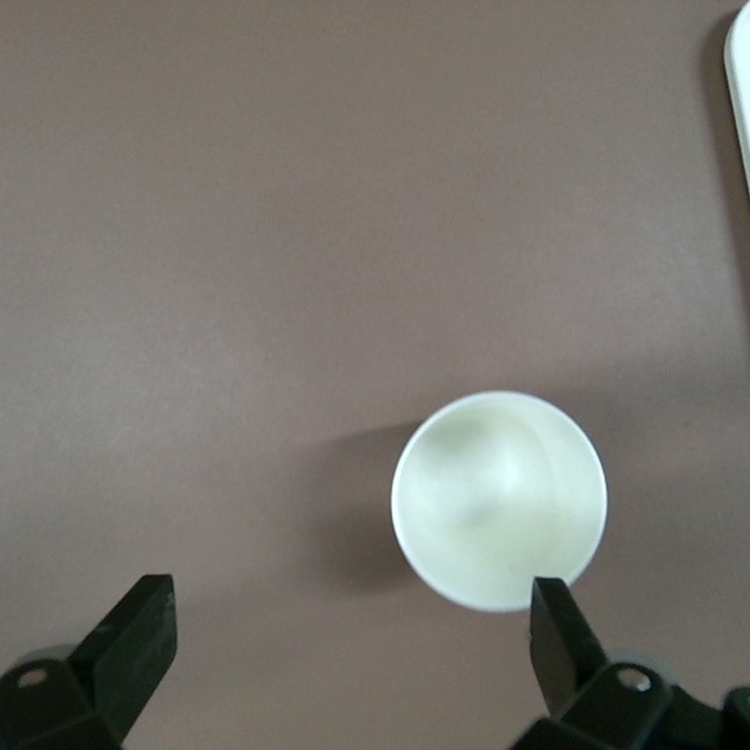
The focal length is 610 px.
Prompt: A stop to keep the white cup near [499, 480] from being shoved away by the gripper should go on which side of the white cup near [499, 480], right or left, in the camera's view?
Response: right

Prompt: Judged from the camera's view, is the sentence 'the white cup near [499, 480] is not on the gripper's right' true or false?
Response: false

